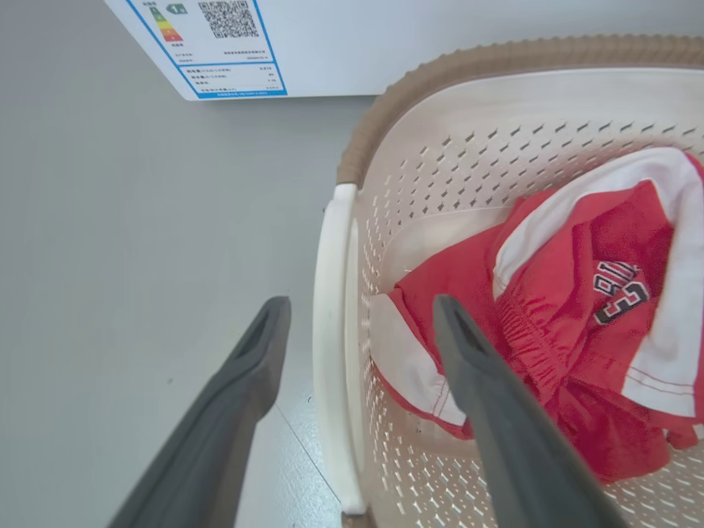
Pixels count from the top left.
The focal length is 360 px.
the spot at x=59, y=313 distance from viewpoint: 0.307 m.
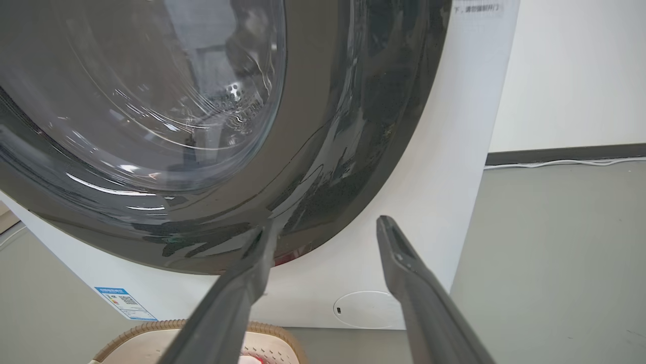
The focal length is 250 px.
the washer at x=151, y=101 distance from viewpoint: 0.243 m.
